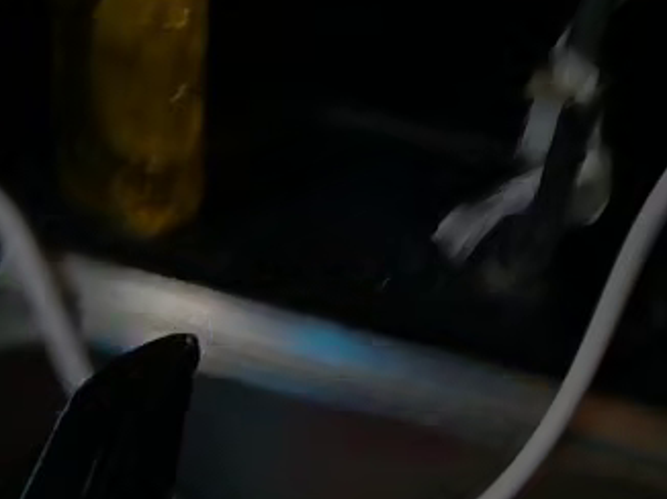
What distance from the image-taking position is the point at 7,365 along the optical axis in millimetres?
383

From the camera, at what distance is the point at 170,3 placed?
0.37 m

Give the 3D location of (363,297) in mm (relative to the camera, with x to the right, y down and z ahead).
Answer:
(14, 22, 388)

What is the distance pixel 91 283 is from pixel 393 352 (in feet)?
0.49

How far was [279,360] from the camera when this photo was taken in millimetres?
376

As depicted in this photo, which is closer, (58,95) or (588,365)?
(588,365)

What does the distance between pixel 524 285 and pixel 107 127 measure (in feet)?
0.71

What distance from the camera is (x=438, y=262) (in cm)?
40.7

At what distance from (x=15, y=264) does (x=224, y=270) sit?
0.10 m

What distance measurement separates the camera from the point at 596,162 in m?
0.31

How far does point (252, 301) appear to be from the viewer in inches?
15.22

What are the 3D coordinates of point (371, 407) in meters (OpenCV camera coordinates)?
(0.017, 0.070, 0.371)

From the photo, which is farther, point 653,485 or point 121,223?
point 121,223

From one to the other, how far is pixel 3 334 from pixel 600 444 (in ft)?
0.89

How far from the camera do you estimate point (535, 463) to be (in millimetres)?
344

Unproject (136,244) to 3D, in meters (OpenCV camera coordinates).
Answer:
(-0.097, -0.003, 0.409)

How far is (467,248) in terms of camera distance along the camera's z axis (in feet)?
1.12

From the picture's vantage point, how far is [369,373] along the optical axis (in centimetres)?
37.3

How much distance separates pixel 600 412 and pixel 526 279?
69 millimetres

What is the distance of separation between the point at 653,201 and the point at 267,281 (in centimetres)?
18.1
